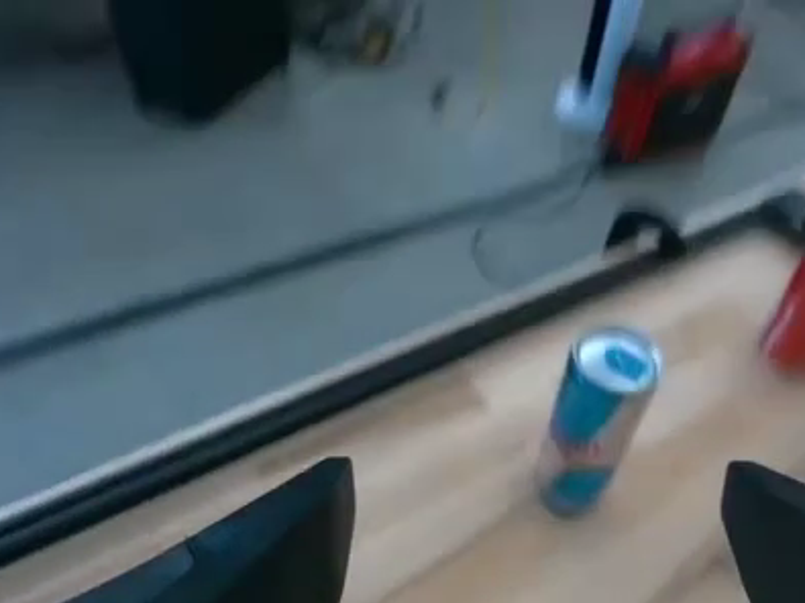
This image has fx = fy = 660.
(1) Would the silver lid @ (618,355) turn out too wide for fingers spreading to 10 centimeters? Yes or no?
Solution: No.
(2) Without touching the camera, which way should the silver lid be moved sideways so that it's centred horizontally in the frame?
Solution: Left.
